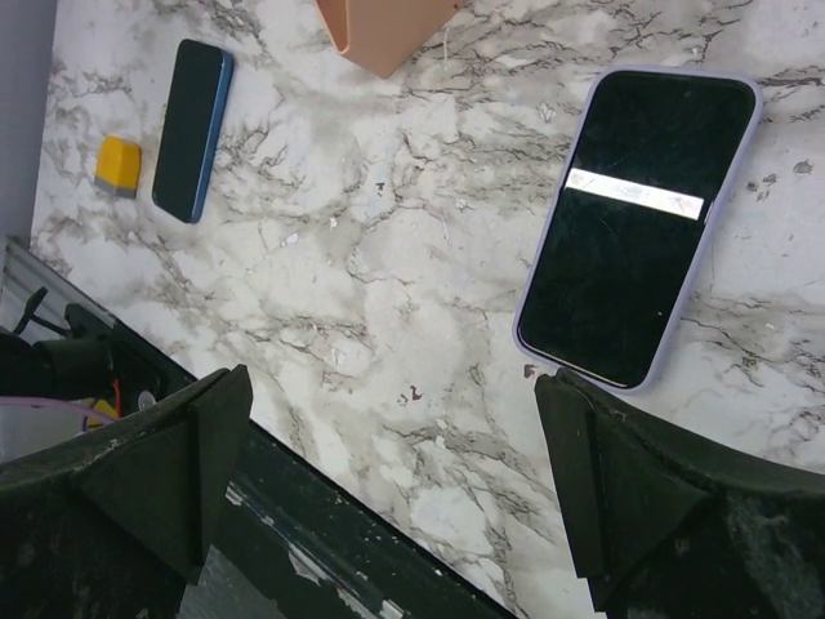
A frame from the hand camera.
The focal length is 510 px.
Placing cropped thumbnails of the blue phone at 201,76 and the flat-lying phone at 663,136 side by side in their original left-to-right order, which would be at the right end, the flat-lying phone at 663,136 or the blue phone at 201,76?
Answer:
The flat-lying phone
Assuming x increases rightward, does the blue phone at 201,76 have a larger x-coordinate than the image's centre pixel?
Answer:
No
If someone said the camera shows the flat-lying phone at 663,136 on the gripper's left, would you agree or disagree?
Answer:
Disagree
